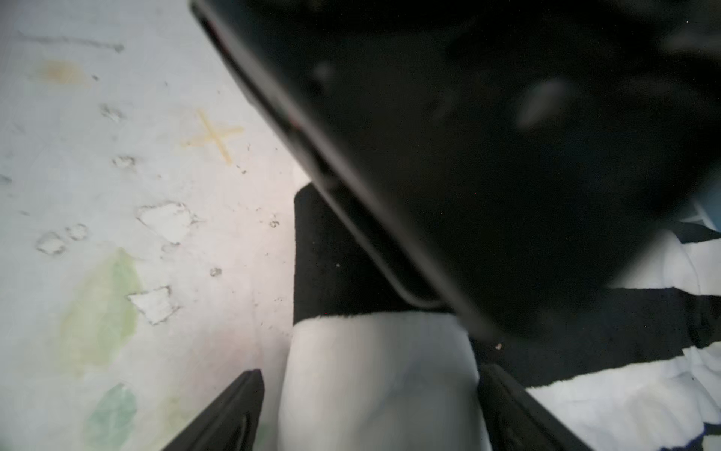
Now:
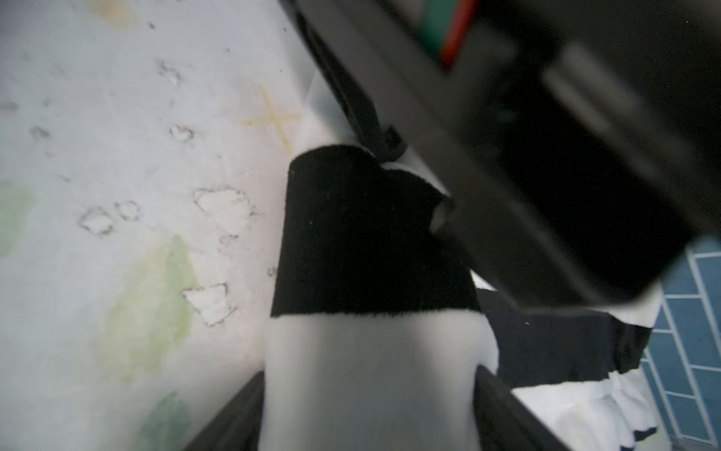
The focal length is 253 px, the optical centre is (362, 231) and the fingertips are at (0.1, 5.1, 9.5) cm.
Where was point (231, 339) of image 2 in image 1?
[175, 334]
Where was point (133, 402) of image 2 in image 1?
[84, 393]
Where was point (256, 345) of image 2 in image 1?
[200, 339]
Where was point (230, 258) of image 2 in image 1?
[172, 263]
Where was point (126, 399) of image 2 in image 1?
[77, 390]
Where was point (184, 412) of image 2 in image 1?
[131, 401]
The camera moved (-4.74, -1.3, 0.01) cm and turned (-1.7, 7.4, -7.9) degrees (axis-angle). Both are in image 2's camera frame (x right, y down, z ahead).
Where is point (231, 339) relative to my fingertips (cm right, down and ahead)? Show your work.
Same point in image 1: (175, 334)
Lens distortion: small
With the camera's turn undone = (175, 334) rotated by (1.7, -7.4, 7.9) degrees = (107, 305)
Parallax in x = 107 − 231 = -124 px
Pixels from centre = 107 − 362 = -255 px
Depth = (focal length × move right − pixels from centre × move ahead) / parallax = (253 × (-4.74) − (-255) × 0.01) / (-124) = (-1199.22 − (-2.55)) / (-124) = -1196.67 / (-124) = 9.7 cm
Right of the camera ≈ -5.0 cm
Down from the camera ≈ 3.8 cm
Offset = (right, down, depth) − fingertips = (-5.0, 3.8, 9.7) − (0.1, 5.1, 9.5) = (-5.1, -1.3, 0.2) cm
If I closed now, would that point be between the fingertips? no
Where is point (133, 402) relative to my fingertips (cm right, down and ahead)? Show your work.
Same point in image 1: (84, 393)
Lens distortion: small
With the camera's turn undone = (84, 393) rotated by (1.7, -7.4, 7.9) degrees = (-18, 362)
Parallax in x = -18 − 133 = -151 px
Pixels from centre = -18 − 362 = -380 px
Depth = (focal length × move right − pixels from centre × move ahead) / parallax = (253 × (-4.74) − (-380) × 0.01) / (-151) = (-1199.22 − (-3.8)) / (-151) = -1195.42 / (-151) = 7.9 cm
Right of the camera ≈ -7.2 cm
Down from the camera ≈ 5.0 cm
Offset = (right, down, depth) − fingertips = (-7.2, 5.0, 7.9) − (0.1, 5.1, 9.5) = (-7.3, -0.1, -1.6) cm
If I closed now, would that point be between the fingertips? no
